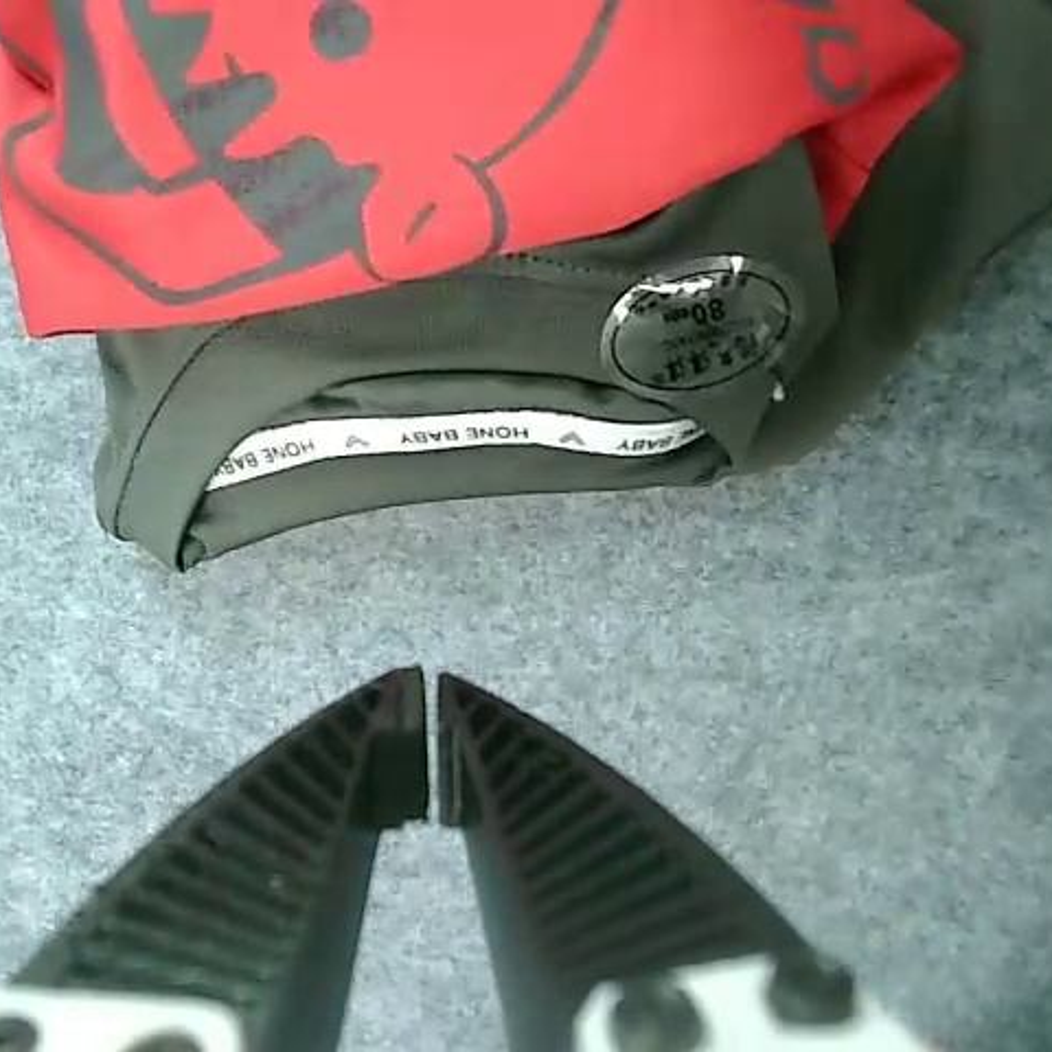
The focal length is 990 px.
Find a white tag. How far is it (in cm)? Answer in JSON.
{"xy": [272, 450], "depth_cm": 20.5}
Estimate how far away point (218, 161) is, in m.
0.17
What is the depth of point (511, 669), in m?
0.24
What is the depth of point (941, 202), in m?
0.20
